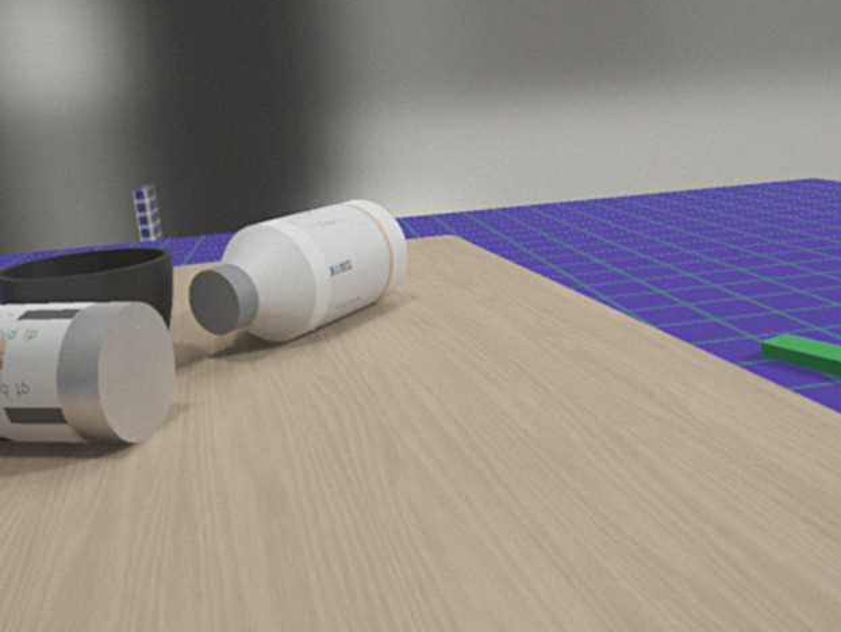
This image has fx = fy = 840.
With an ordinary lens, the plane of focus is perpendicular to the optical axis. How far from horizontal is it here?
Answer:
76 deg.
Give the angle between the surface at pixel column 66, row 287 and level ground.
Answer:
87 deg.
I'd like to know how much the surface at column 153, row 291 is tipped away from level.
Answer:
83 deg.
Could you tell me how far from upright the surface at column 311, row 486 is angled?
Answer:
90 deg.
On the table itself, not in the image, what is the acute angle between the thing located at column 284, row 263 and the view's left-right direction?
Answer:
61 deg.
